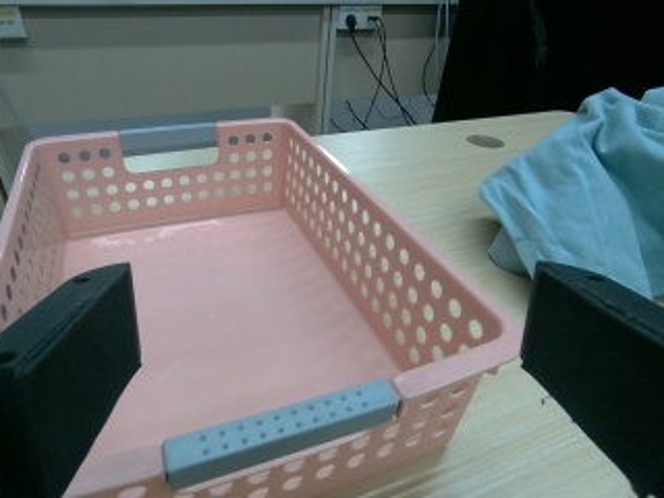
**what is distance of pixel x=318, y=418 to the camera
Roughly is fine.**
Looks like 15 centimetres.

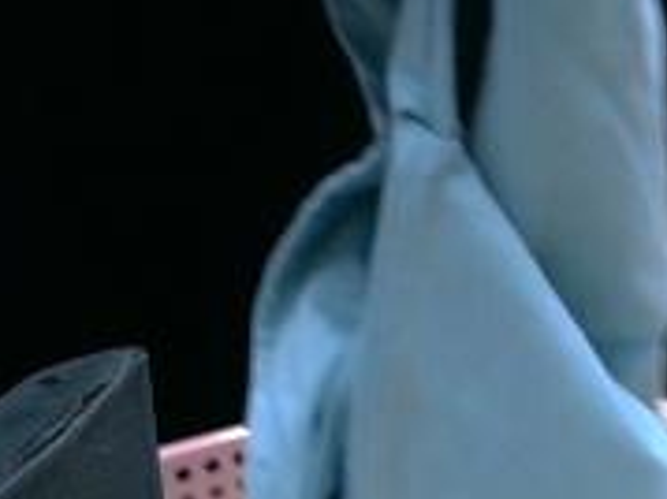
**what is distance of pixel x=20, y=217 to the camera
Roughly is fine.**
Looks like 92 centimetres.

